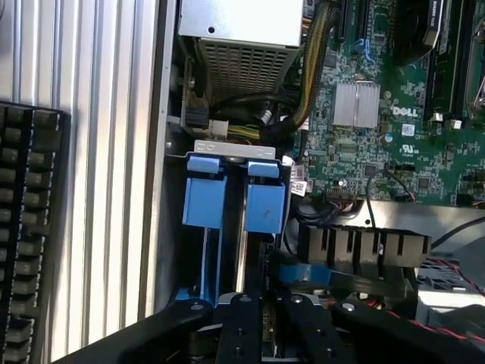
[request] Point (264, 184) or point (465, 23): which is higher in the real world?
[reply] point (264, 184)
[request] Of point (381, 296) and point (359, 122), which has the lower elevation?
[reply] point (359, 122)
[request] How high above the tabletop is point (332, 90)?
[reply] 3.6 cm
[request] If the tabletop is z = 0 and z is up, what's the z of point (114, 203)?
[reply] 0.0 cm
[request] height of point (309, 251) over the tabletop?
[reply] 10.9 cm
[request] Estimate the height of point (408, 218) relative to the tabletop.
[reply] 2.7 cm
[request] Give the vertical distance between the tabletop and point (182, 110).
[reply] 15.5 cm
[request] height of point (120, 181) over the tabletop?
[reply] 0.0 cm
